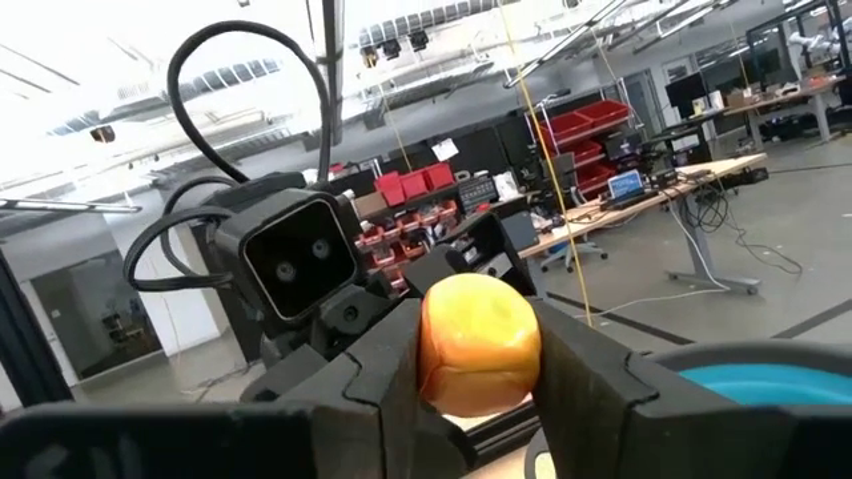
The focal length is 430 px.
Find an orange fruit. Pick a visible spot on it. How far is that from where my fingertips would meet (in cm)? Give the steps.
Where the fingertips would meet: at (469, 315), depth: about 10.9 cm
Orange fruit: at (481, 342), depth: about 8.3 cm
Forward = object depth - fingertip depth = 8.3 - 10.9 = -2.6 cm
Right of the fingertips: about 0.0 cm
Down from the fingertips: about 0.1 cm
Straight-line distance = sqrt(forward^2 + right^2 + down^2) = sqrt((-2.6)^2 + 0.0^2 + 0.1^2) = 2.6 cm
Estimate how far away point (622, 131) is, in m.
4.922
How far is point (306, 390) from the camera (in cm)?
6.2
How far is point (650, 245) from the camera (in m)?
3.981
